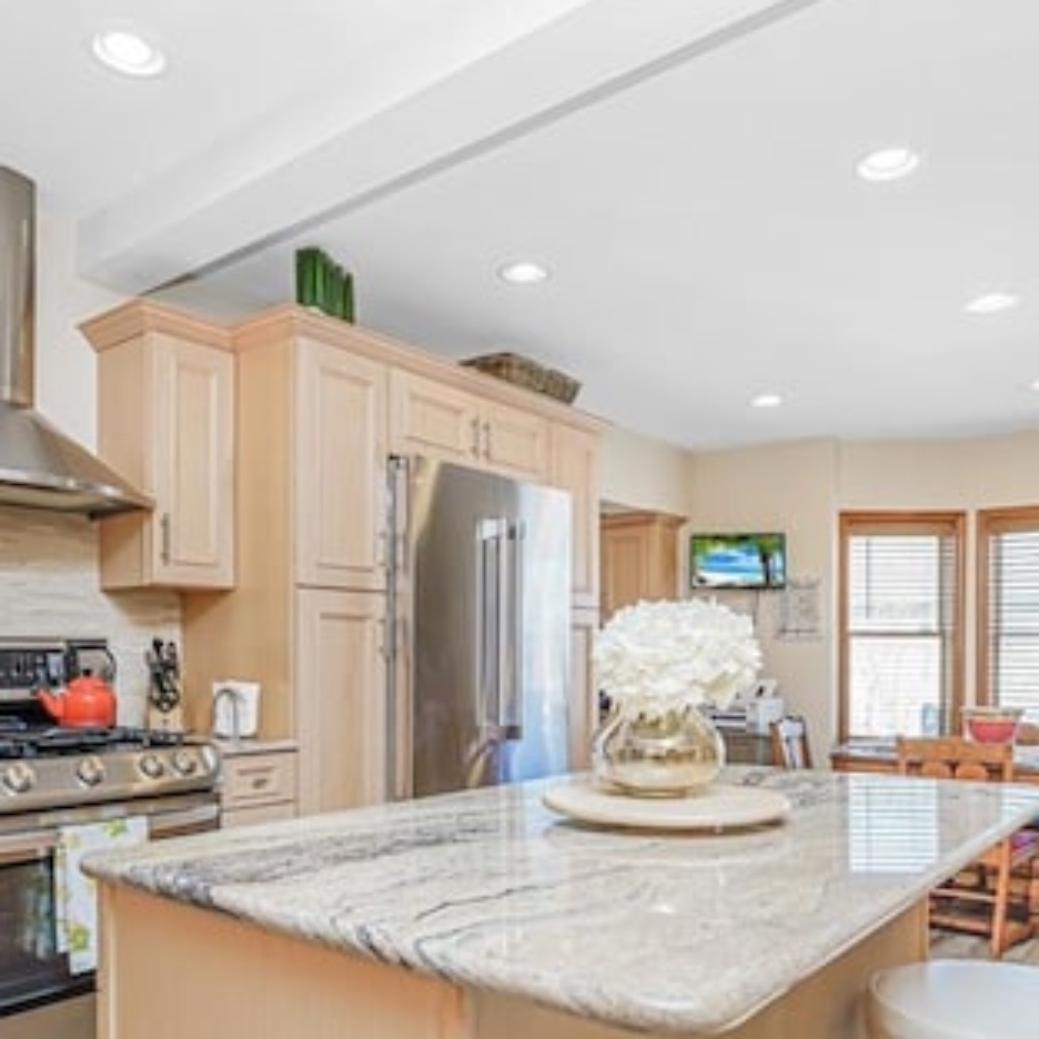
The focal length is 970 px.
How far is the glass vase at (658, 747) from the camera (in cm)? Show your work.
Endpoints: (592, 754), (724, 752)
True size ≈ 20.8 cm
Apparent size = √((724 - 592)² + (754 - 752)²) = 132 px
Distance from the camera = focal length · true size / apparent size = 970 · 20.8 / 132 = 152.8 cm
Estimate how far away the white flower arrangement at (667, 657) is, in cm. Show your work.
Endpoints: (592, 656), (762, 656)
True size ≈ 26.1 cm
Apparent size = 762 - 592 = 170 px
Distance from the camera = focal length · true size / apparent size = 970 · 26.1 / 170 = 148.9 cm
